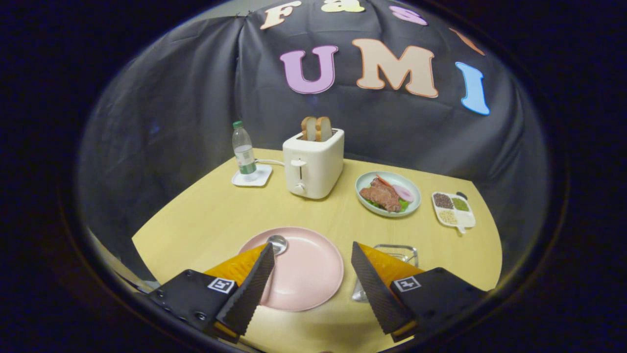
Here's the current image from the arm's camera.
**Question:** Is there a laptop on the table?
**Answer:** No, there isn't.

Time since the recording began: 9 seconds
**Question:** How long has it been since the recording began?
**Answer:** 9 seconds

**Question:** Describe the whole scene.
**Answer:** A pale wooden table is set with kitchen items and food, with two gripper fingers reaching in from the bottom. Behind it hangs a dark cloth decorated with large colourful letters.

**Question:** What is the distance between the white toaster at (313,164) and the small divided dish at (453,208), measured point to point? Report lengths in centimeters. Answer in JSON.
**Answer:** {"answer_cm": 43.0}

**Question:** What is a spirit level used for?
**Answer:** It is used to check whether a surface is perfectly horizontal or vertical.

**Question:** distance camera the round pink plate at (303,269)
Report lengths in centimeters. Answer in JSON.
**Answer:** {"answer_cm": 25.6}

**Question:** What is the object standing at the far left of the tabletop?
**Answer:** It is a clear plastic bottle with a green cap.

